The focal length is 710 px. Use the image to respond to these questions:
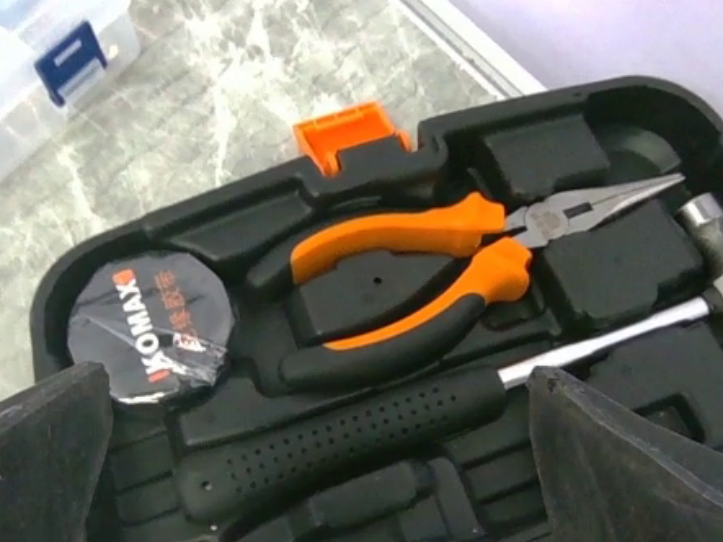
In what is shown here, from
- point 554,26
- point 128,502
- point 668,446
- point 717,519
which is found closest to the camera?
point 717,519

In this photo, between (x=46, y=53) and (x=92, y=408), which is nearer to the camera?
(x=92, y=408)

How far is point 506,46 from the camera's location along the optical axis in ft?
1.184

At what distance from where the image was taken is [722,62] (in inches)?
10.48

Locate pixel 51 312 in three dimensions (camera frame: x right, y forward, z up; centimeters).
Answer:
(-9.9, 22.3, -1.3)

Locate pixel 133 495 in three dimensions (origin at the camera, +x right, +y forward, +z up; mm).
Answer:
(-73, 221, -72)

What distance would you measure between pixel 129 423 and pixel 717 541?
0.640 feet

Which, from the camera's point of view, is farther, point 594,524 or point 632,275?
point 632,275

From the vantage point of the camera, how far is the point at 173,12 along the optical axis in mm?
325

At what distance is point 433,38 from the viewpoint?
323mm

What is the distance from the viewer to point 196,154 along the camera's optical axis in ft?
0.952

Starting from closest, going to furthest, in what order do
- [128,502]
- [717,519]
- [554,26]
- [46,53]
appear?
[717,519], [128,502], [46,53], [554,26]

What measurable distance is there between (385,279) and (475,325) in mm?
35

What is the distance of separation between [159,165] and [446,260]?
0.125m

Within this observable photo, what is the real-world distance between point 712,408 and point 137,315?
7.19 inches

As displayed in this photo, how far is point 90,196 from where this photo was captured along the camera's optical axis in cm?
28.0

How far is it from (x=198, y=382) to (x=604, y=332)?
133 mm

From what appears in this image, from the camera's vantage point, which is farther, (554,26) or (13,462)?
(554,26)

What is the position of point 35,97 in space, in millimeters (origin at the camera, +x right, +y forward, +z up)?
(-125, 268, 66)

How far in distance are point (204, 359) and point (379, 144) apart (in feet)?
0.319

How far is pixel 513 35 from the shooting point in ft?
1.159

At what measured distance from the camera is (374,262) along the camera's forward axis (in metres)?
0.246

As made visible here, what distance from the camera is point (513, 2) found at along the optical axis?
1.116ft
